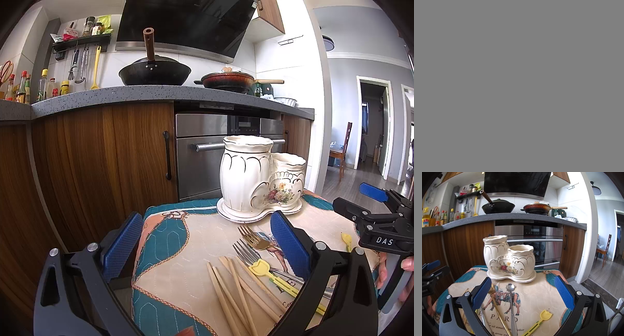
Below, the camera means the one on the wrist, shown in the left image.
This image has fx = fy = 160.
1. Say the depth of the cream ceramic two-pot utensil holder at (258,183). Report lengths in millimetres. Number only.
234
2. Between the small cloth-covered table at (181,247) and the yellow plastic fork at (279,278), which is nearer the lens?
yellow plastic fork
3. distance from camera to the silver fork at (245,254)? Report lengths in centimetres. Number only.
20.5
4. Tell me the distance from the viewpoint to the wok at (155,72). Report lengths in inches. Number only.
21.5
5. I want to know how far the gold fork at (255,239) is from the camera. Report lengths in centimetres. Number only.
23.6
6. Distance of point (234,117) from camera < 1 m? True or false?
true
